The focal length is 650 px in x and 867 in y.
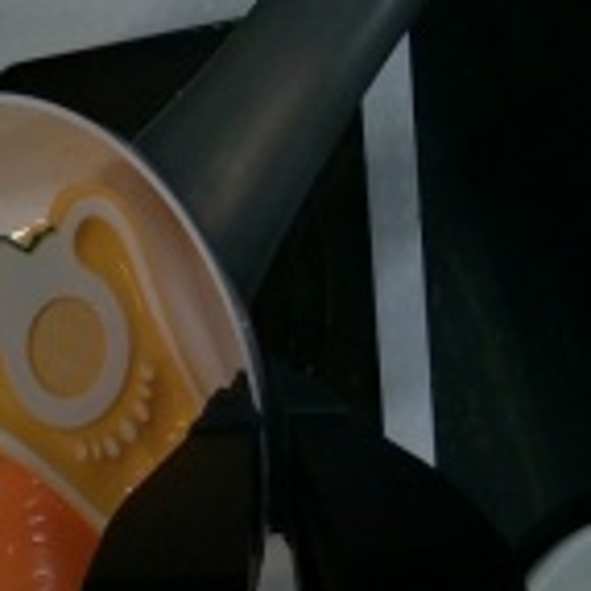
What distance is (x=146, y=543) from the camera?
8.0 cm

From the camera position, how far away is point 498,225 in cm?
23.2

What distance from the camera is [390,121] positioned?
0.222 meters

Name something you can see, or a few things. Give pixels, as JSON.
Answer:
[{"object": "dark grey handle", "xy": [365, 22]}]

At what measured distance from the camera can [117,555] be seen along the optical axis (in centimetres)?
7.8

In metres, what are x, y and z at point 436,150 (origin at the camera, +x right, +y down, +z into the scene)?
(0.048, -0.037, 0.231)

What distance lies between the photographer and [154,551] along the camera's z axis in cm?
7.9

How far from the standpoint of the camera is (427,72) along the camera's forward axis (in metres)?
0.230

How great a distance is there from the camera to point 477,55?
231mm

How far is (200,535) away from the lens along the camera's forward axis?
82 mm
